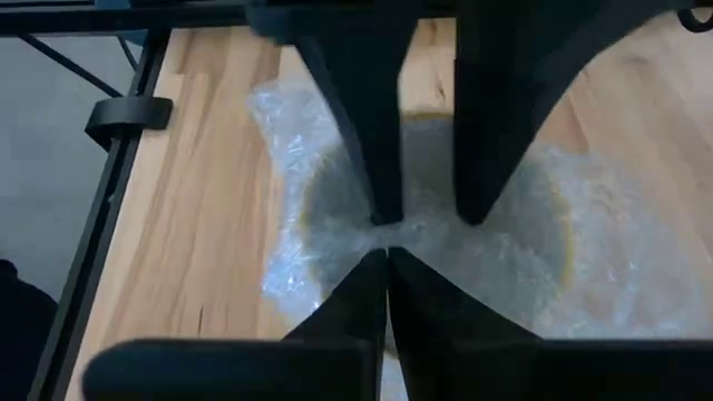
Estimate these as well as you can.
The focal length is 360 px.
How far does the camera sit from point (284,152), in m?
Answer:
0.235 m
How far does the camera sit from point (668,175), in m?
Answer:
0.222 m
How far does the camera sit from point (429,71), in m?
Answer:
0.266 m
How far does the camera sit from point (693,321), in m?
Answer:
0.185 m
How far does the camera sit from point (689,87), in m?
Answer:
0.251 m
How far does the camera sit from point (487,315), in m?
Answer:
0.064 m
